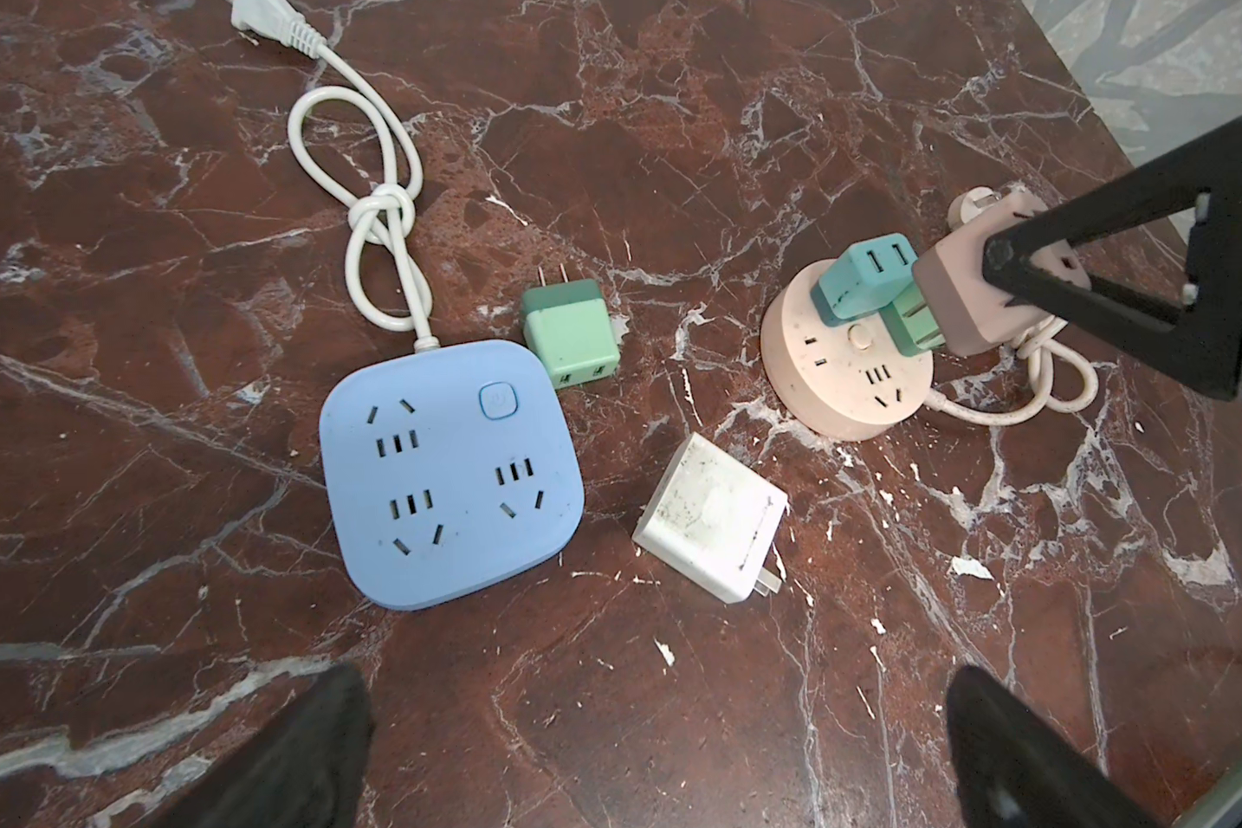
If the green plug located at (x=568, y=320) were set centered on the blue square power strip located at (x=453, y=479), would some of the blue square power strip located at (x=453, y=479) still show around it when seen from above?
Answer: yes
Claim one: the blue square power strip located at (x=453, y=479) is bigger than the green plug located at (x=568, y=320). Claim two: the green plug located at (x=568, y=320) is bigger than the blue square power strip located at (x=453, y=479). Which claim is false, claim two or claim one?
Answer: claim two
